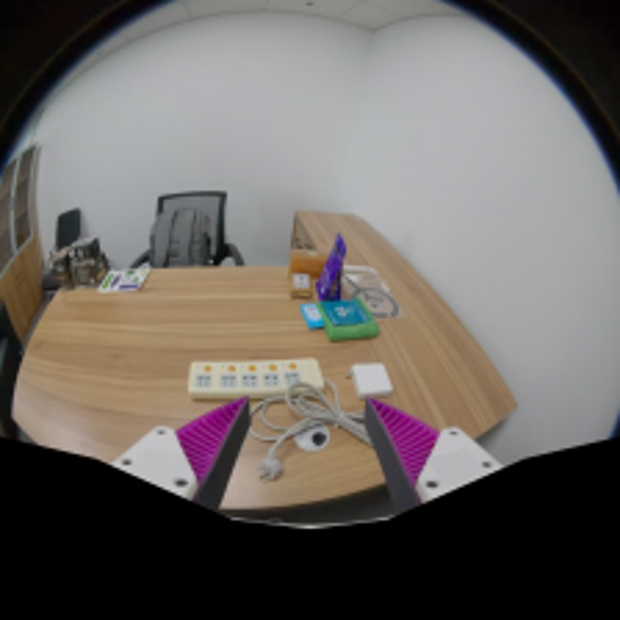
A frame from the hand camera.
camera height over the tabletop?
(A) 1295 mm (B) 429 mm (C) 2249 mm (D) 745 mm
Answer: B
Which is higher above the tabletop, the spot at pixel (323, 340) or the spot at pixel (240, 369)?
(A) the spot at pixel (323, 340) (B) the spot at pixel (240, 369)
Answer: B
